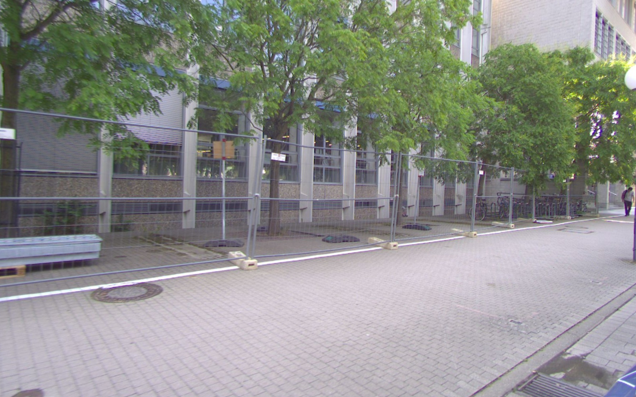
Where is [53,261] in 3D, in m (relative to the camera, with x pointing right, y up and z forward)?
(-3.72, -0.85, 5.53)

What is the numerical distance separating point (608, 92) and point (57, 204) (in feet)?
69.6

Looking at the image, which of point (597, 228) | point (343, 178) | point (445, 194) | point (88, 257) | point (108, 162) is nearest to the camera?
point (88, 257)

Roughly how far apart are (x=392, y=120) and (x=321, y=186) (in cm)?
900

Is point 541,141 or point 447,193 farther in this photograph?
point 447,193

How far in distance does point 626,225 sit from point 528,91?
20.3ft

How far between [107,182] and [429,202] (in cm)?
1881

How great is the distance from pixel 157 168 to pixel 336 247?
8389 mm

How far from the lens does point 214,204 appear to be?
14936 mm

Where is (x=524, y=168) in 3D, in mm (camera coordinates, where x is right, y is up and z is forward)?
(7617, 1057, 14501)

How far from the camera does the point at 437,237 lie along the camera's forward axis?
10000 millimetres

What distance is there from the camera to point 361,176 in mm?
20367

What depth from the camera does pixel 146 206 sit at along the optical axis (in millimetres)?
13278

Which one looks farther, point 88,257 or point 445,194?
point 445,194

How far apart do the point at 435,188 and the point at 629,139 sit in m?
10.0

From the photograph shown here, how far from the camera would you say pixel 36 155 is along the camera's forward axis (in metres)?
11.2

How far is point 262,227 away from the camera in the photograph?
429 inches

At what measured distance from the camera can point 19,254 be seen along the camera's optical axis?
16.8ft

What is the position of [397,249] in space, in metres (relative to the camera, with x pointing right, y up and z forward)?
(1.63, -1.00, 8.14)

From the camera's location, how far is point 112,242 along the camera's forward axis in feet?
26.2

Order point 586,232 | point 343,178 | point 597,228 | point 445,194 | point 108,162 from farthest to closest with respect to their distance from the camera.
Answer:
point 445,194
point 343,178
point 597,228
point 586,232
point 108,162

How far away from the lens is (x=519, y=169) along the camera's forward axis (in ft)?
47.9

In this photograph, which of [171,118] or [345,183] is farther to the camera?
[345,183]
